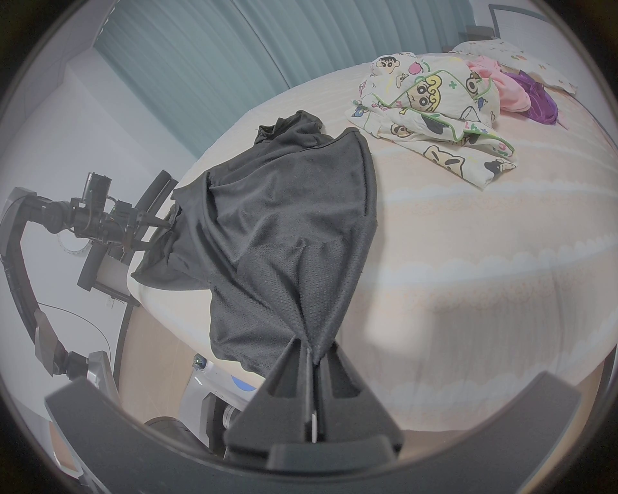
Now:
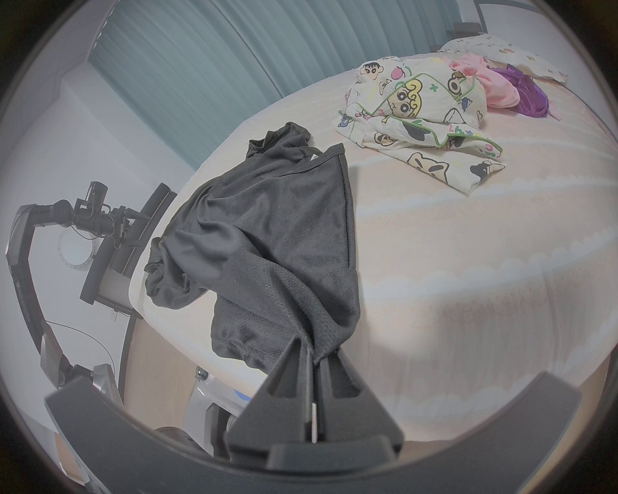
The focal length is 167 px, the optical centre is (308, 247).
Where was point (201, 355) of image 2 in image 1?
[200, 342]
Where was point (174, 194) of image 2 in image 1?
[175, 182]
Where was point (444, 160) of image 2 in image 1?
[460, 154]
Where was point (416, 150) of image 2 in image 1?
[432, 144]
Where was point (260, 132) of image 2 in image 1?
[268, 120]
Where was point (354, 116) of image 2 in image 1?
[370, 106]
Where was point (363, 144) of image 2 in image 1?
[378, 134]
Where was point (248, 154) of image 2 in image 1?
[256, 141]
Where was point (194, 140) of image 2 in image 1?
[198, 127]
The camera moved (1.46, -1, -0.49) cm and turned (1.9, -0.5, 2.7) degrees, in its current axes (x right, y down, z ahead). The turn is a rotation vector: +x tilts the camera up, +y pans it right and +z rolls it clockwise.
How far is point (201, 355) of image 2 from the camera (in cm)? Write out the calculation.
Match in image 1: (200, 342)
Lens distortion: too large to triangulate
Depth ≈ 15.5 cm
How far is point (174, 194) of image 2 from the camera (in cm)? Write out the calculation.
Match in image 1: (175, 182)
Lens distortion: too large to triangulate
Depth ≈ 178.3 cm
